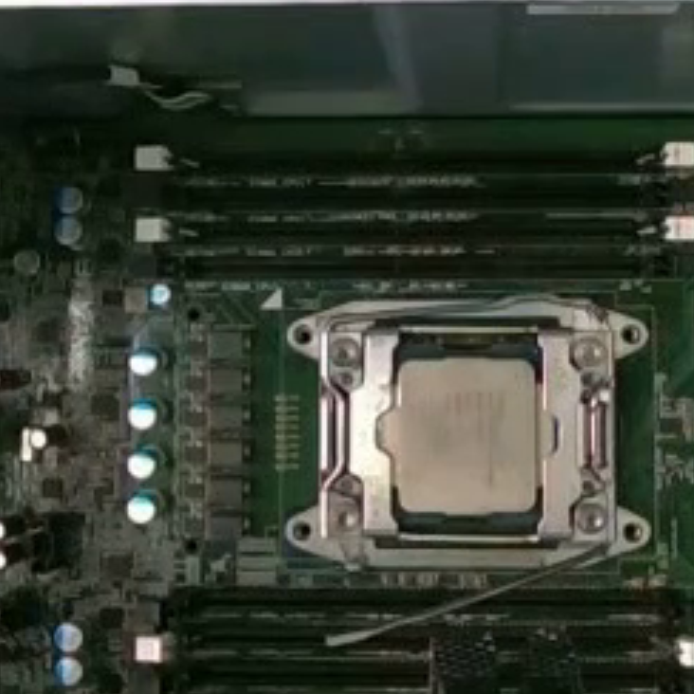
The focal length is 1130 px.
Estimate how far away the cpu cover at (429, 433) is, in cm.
31.6
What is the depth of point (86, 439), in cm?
32.6
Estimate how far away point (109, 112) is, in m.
0.323
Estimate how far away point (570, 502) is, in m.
0.315
